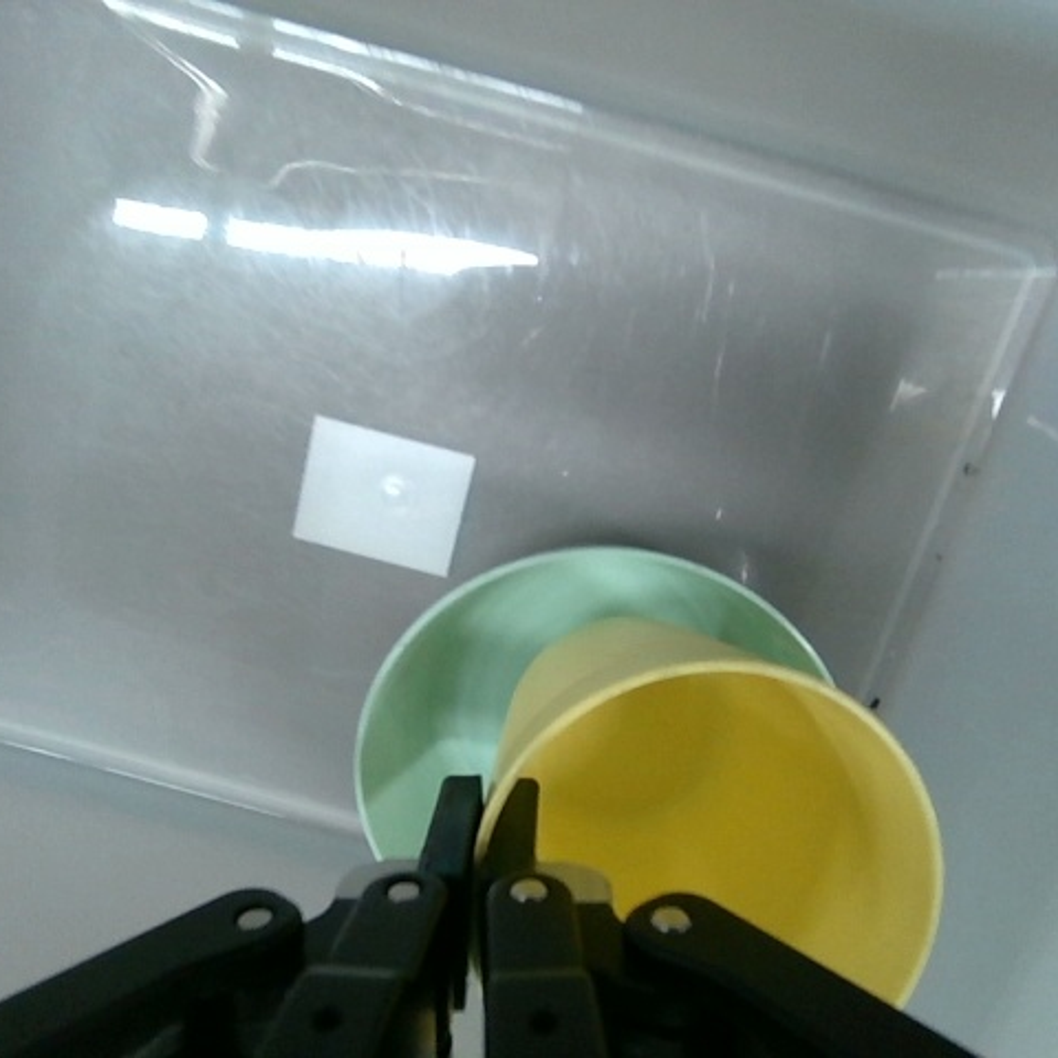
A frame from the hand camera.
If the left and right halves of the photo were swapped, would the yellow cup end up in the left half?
yes
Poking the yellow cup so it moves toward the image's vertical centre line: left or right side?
right
